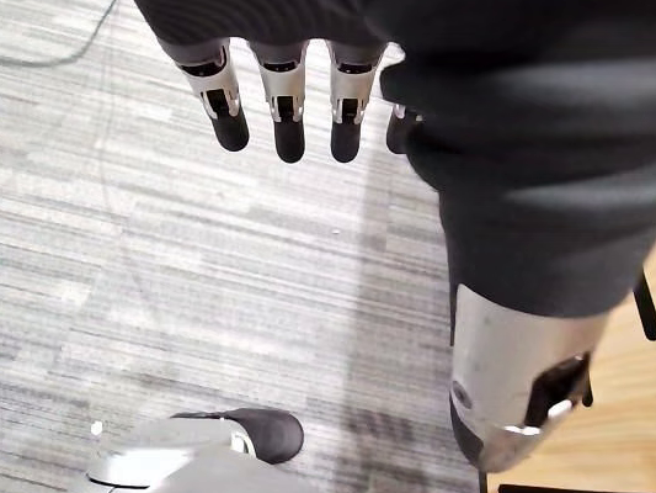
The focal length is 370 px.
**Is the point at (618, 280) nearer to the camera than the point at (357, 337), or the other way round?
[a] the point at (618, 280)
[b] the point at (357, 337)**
a

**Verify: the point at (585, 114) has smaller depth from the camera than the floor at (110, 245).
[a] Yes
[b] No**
a

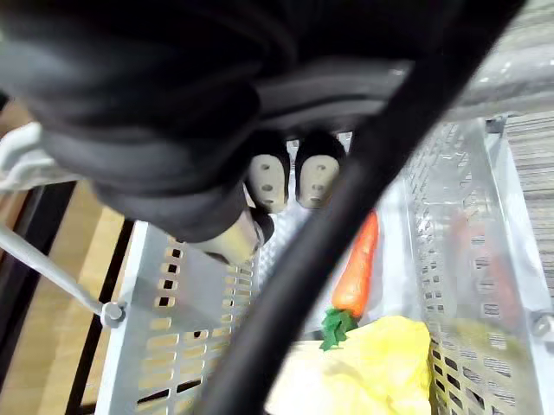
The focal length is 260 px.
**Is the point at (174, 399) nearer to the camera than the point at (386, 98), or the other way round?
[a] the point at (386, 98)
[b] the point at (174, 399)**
a

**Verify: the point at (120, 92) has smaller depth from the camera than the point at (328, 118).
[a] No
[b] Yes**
b

